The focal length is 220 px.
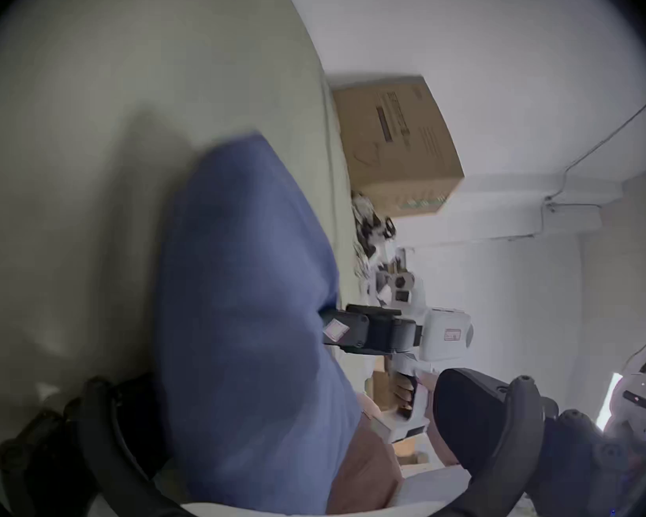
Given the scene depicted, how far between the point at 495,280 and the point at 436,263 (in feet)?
3.65

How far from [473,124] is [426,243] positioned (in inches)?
86.66

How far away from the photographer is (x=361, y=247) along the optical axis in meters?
0.89

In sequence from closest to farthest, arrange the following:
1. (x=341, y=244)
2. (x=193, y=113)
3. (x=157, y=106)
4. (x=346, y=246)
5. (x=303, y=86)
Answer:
(x=157, y=106) < (x=193, y=113) < (x=303, y=86) < (x=341, y=244) < (x=346, y=246)

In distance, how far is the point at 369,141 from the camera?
0.87 meters

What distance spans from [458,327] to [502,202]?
3627 millimetres

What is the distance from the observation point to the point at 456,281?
3.05 metres

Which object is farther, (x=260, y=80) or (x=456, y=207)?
(x=456, y=207)

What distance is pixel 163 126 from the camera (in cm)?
6.8

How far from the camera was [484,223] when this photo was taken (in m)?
3.01

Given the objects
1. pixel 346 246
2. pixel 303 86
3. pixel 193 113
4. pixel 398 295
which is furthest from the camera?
pixel 346 246

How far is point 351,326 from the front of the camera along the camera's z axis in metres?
0.20

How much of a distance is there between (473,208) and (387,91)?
2.88 m

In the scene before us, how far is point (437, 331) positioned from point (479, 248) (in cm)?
369.6

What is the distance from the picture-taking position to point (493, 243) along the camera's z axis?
3.01m

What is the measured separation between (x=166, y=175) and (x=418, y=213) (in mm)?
1347

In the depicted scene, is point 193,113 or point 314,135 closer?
point 193,113

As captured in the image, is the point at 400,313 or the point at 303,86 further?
the point at 303,86

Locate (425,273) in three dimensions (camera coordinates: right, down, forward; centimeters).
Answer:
(154.8, 21.8, 317.2)

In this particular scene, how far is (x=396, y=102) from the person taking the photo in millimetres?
862

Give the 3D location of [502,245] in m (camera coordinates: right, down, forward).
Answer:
(3.001, -0.254, 2.981)

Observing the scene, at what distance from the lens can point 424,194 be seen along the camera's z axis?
94.6 centimetres

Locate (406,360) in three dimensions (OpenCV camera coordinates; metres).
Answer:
(0.108, 0.129, 0.256)
